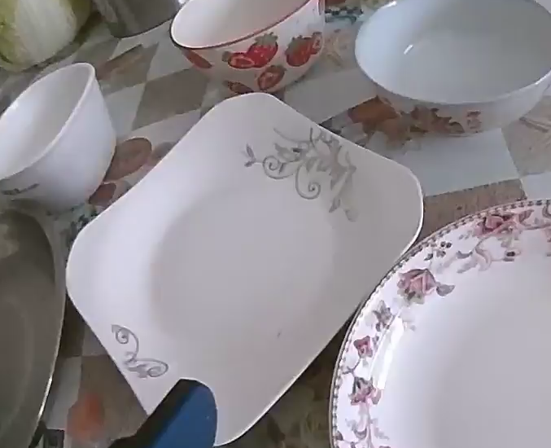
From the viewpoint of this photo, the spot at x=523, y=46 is 25.2 centimetres away.
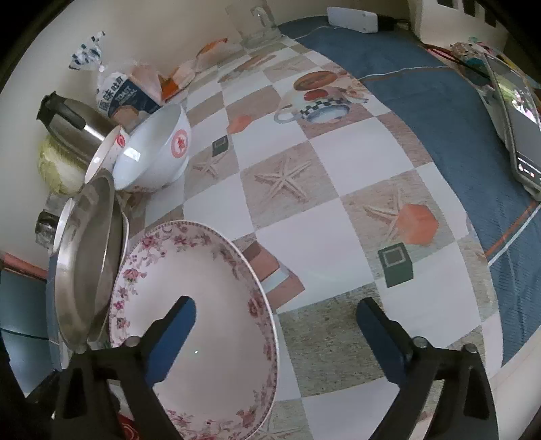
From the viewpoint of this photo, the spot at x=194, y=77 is 32.1 centimetres away.
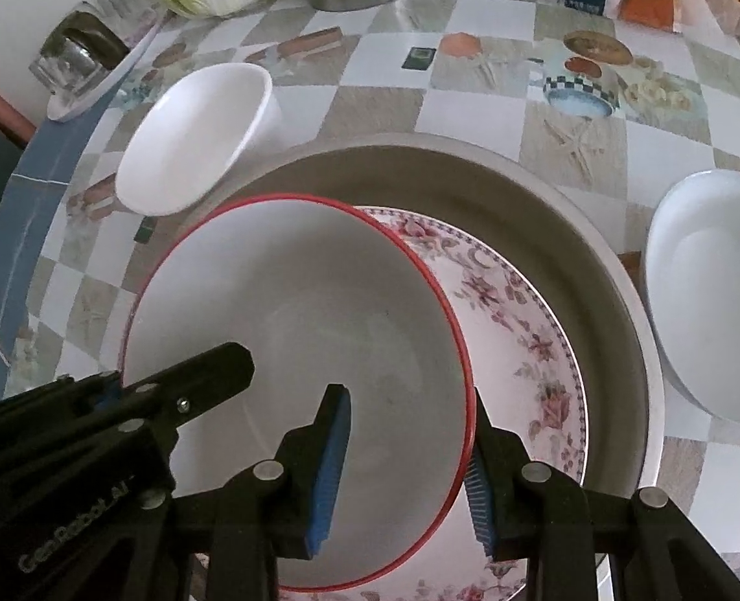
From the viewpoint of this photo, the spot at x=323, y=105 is 26.1 centimetres away.
